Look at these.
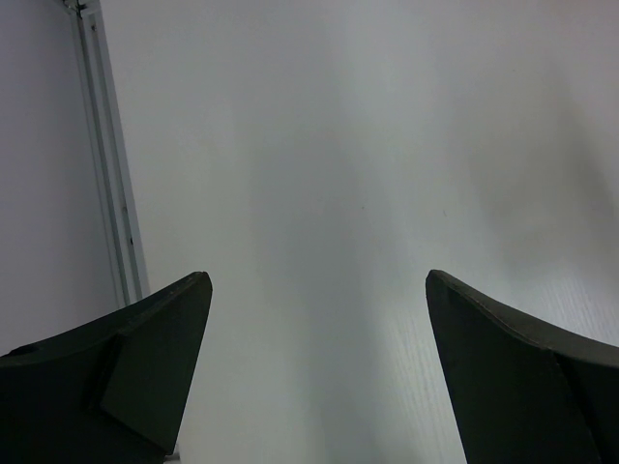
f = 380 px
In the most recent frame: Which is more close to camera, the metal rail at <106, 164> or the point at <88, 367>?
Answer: point at <88, 367>
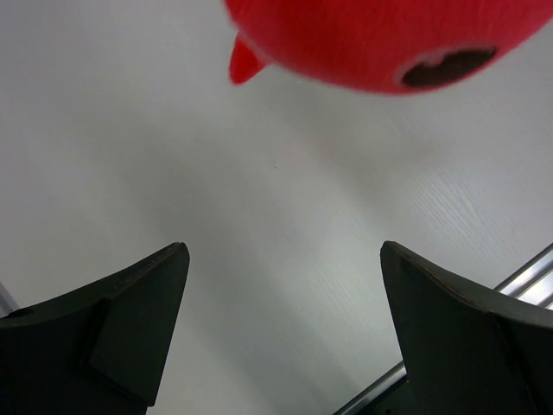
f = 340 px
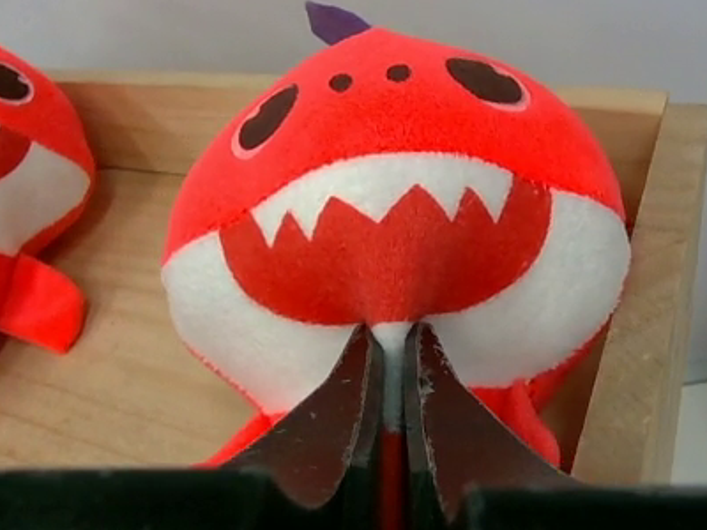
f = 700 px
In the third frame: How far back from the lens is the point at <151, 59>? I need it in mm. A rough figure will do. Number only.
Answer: 462
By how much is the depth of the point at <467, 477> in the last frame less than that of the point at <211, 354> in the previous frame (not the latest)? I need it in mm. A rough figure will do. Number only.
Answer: 329
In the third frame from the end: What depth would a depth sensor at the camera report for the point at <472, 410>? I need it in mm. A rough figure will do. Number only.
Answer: 105
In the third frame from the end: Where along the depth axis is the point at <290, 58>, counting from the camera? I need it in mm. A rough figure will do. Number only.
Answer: 443
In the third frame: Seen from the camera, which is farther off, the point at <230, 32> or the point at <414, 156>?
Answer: point at <230, 32>
